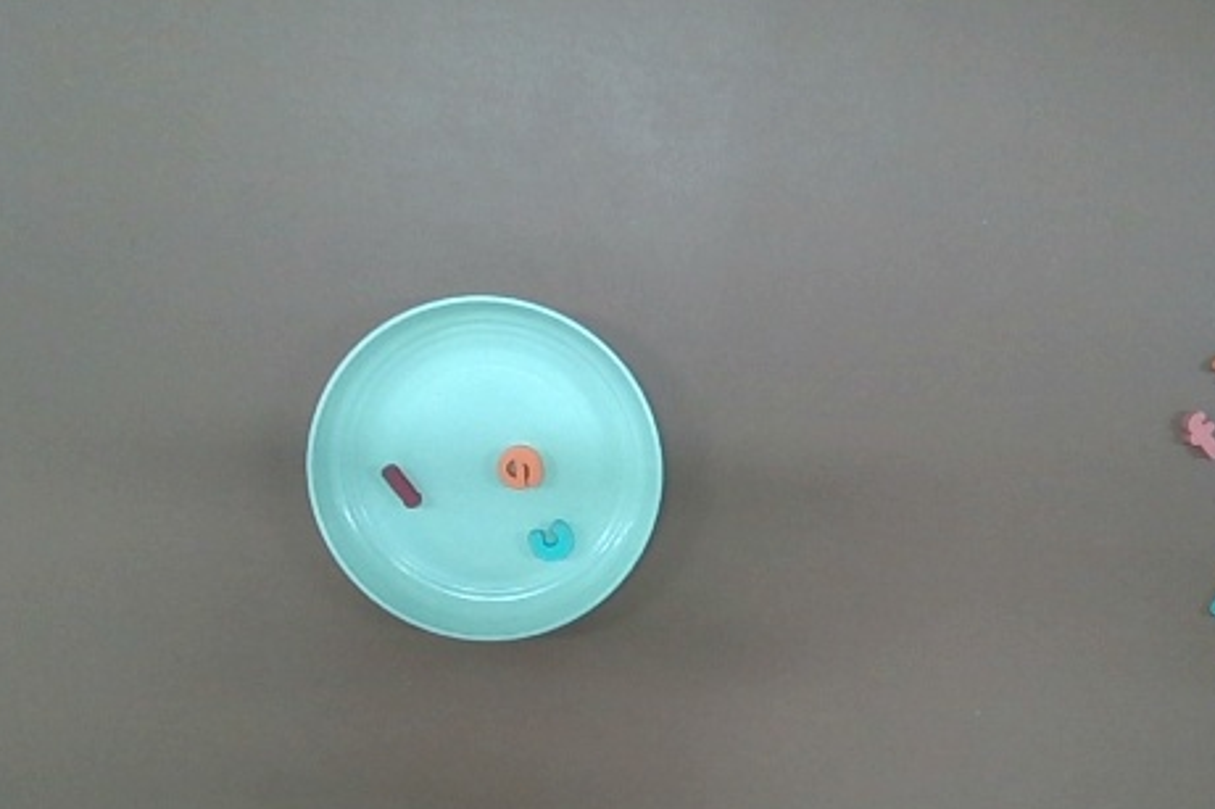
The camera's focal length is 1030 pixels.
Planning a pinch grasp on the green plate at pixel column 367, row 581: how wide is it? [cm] Roughly 19.8 centimetres.
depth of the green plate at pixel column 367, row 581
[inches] Roughly 23.1 inches.
